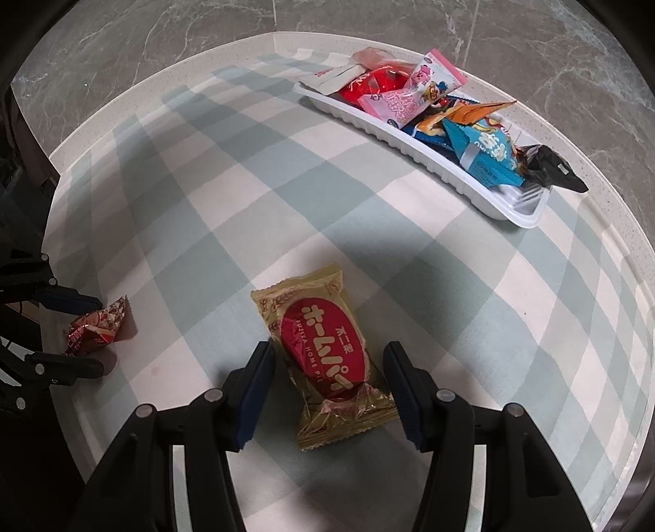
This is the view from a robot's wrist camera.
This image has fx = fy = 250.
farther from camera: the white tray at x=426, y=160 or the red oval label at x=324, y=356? the white tray
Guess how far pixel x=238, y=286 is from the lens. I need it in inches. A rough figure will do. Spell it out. five inches
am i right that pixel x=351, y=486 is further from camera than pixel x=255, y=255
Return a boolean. false
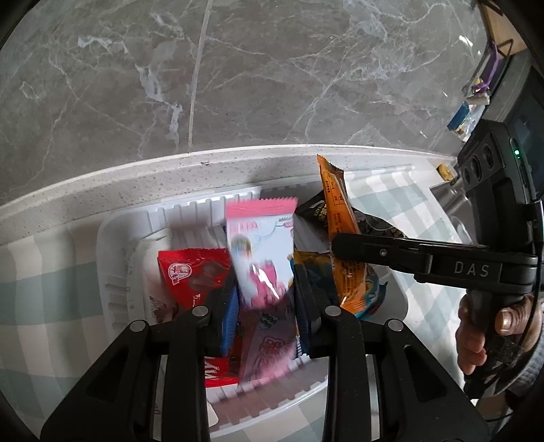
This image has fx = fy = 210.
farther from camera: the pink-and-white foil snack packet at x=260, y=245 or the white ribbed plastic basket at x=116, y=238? the white ribbed plastic basket
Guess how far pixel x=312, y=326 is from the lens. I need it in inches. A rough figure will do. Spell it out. three inches
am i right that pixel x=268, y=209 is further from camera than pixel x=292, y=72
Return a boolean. false
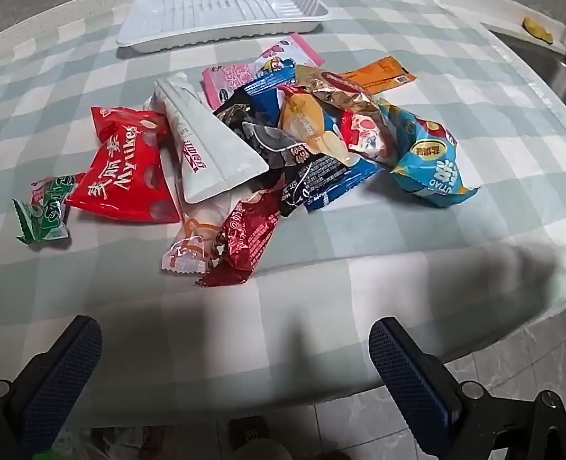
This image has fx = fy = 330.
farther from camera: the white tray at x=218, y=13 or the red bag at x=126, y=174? the white tray
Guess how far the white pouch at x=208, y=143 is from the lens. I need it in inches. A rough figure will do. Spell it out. nine inches
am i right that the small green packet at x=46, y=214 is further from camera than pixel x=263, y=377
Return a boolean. true
